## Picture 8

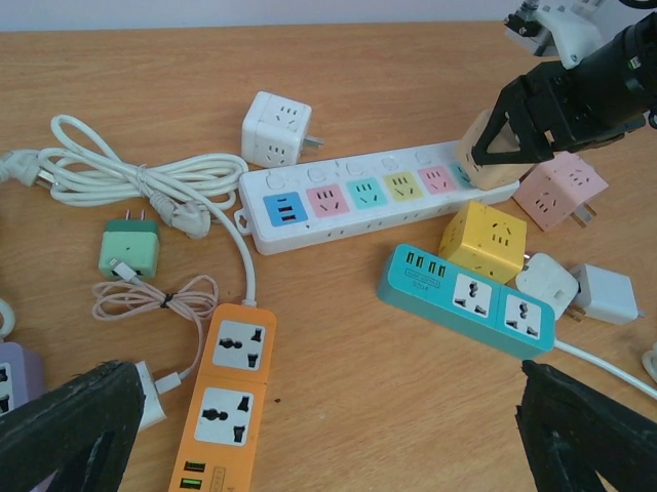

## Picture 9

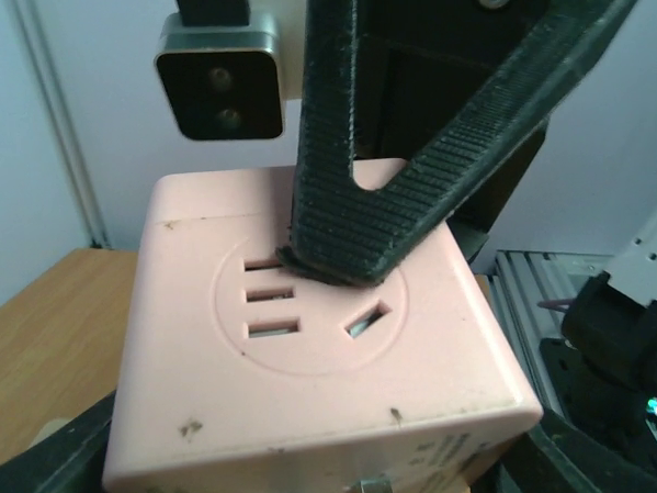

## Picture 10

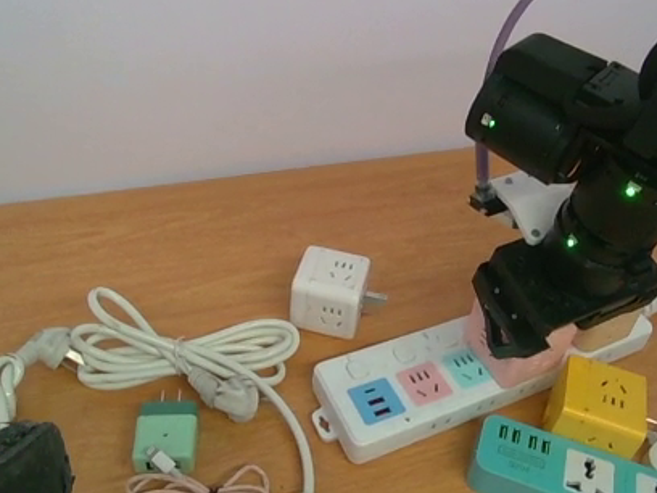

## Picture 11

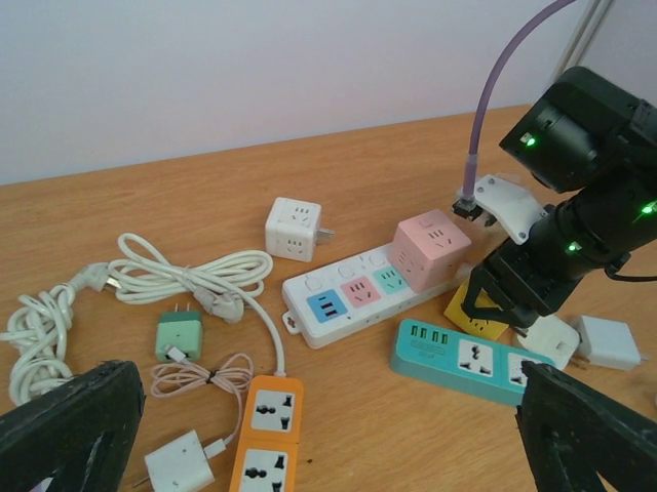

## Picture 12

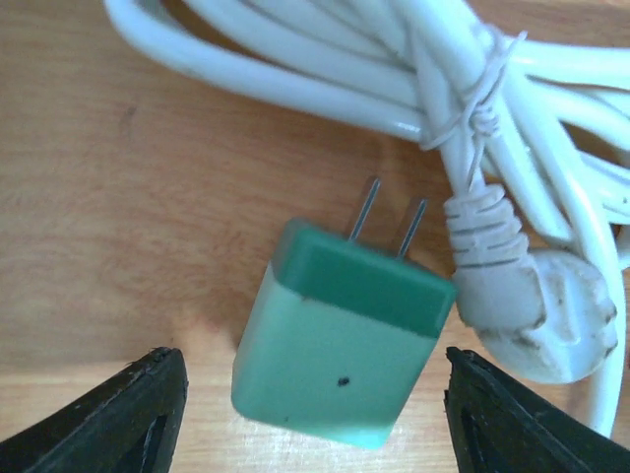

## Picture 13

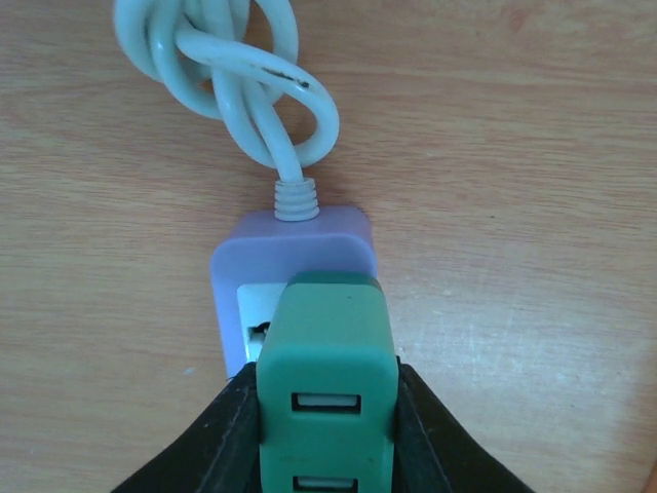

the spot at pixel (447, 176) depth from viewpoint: 13.5 cm.
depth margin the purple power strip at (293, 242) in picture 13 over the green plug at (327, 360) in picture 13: 3.5 cm.
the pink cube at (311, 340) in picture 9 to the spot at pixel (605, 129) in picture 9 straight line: 67.9 cm.
